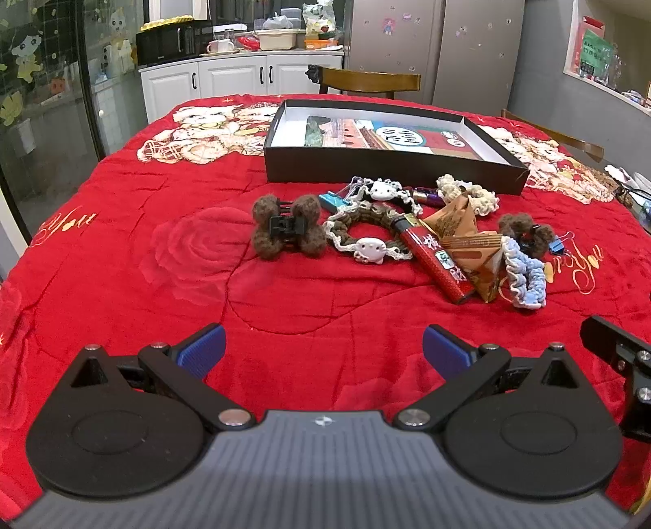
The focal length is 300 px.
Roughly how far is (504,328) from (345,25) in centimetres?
174.7

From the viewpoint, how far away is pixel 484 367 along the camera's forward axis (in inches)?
3.14

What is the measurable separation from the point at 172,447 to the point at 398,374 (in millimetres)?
142

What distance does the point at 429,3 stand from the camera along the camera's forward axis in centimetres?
101.5

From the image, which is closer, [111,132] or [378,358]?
[378,358]

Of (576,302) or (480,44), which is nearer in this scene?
(576,302)

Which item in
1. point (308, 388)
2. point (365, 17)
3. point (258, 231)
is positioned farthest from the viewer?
point (365, 17)

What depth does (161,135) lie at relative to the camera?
430 millimetres

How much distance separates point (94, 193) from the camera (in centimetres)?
30.2

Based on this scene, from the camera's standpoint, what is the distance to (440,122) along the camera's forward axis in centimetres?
47.2

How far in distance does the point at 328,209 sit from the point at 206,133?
29.7 centimetres

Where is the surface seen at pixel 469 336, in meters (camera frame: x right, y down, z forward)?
(0.096, 0.054, 0.182)

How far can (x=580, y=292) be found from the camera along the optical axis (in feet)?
0.692

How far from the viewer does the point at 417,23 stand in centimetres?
109.8

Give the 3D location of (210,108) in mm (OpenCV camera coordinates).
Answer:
(-242, -310, 555)

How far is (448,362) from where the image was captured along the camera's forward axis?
10.5 cm

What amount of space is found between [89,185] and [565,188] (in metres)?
0.726

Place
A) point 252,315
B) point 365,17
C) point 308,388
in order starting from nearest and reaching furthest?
point 308,388 → point 252,315 → point 365,17

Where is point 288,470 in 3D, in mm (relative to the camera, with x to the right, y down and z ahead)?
(-7, 39, 45)

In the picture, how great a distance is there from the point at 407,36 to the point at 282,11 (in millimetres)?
989

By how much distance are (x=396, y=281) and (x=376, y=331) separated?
0.045m

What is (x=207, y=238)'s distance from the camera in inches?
9.66

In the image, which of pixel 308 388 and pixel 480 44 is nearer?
pixel 308 388
